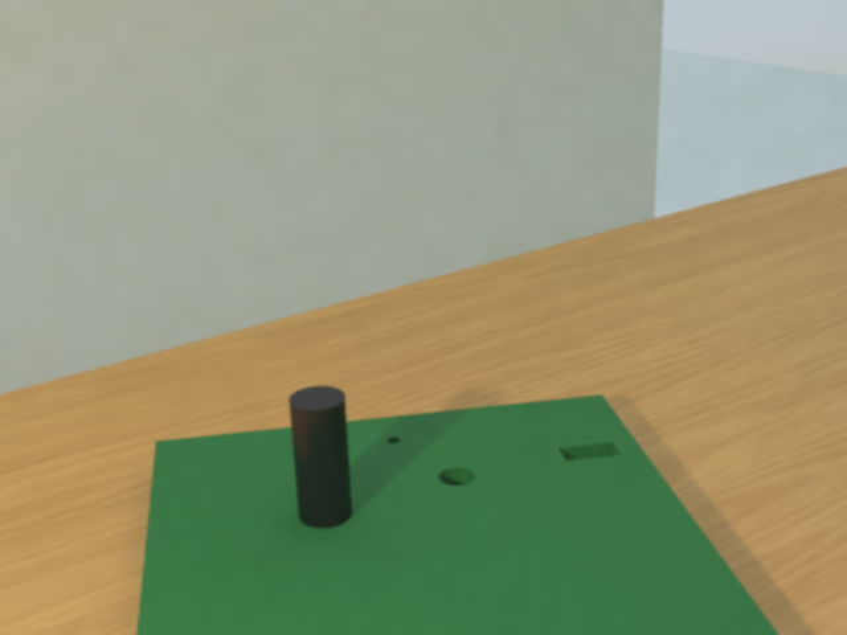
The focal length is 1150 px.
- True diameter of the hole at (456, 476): 1.3 centimeters
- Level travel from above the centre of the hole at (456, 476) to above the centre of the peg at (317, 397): 5.1 centimeters
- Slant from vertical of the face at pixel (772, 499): 90 degrees
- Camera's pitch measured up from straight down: 68 degrees
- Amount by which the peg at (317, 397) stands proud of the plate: 4.4 centimeters
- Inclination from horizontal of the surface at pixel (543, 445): 0 degrees
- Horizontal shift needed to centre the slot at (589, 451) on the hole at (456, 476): 5.2 centimeters
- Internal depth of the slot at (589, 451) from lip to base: 0.5 centimeters
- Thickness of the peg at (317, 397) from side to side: 1.8 centimeters
